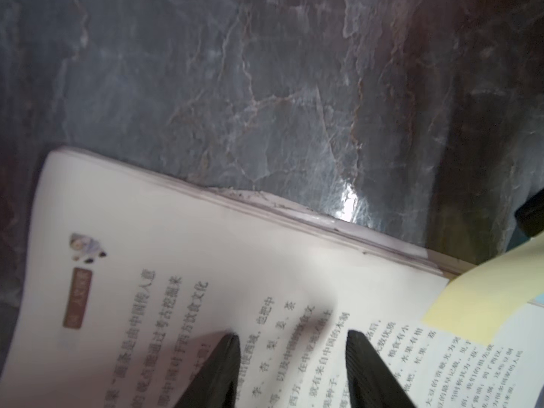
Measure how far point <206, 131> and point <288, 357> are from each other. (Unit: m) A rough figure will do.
0.09
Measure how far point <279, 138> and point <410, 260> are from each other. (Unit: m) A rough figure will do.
0.08
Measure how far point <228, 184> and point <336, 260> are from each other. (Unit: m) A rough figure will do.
0.05
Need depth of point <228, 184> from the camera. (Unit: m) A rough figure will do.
0.09
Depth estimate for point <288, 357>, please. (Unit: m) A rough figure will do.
0.10
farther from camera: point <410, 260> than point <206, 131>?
Yes.
